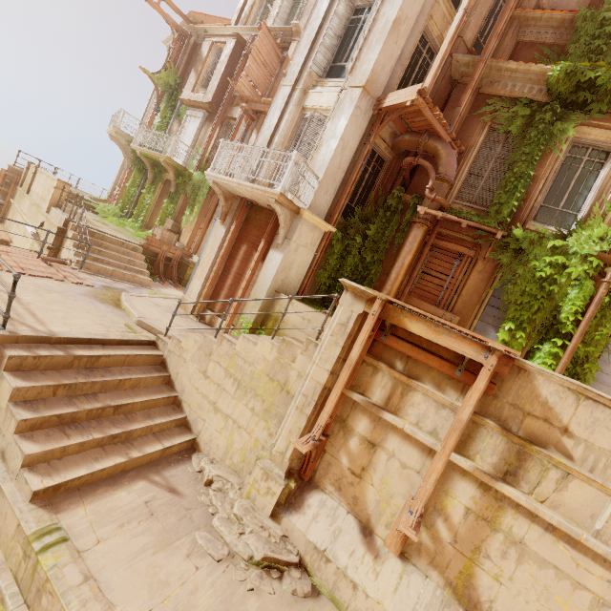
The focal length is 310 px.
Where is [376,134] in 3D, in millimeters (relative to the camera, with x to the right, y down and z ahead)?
(2121, -5110, 9109)

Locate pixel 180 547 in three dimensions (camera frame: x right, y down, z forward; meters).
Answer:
(-1.81, 3.52, 4.45)

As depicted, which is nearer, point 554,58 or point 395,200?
point 395,200

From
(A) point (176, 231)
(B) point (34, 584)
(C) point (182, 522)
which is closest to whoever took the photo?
(B) point (34, 584)

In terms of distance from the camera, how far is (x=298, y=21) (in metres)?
14.8

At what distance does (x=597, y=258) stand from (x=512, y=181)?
3.06 m

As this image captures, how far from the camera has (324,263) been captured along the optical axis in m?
9.90

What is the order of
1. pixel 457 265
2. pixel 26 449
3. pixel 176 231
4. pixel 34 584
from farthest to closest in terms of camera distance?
pixel 176 231 > pixel 457 265 > pixel 26 449 > pixel 34 584

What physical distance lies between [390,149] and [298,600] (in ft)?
38.1

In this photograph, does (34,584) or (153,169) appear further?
(153,169)

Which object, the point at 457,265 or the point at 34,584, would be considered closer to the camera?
the point at 34,584

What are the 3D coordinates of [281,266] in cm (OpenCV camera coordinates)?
(-71, -113, 895)

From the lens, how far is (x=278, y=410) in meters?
5.87

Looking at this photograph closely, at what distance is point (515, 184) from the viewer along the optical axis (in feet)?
29.6

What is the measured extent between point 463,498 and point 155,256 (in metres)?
14.8

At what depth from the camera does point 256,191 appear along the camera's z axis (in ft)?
27.6

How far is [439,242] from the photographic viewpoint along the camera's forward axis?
9672mm

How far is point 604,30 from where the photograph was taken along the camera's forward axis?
1017 centimetres

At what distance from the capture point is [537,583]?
4000 millimetres

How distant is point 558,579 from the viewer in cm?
392

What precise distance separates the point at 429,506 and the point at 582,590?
73.0 inches

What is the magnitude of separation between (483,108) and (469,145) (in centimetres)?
120

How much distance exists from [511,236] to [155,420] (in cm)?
1032
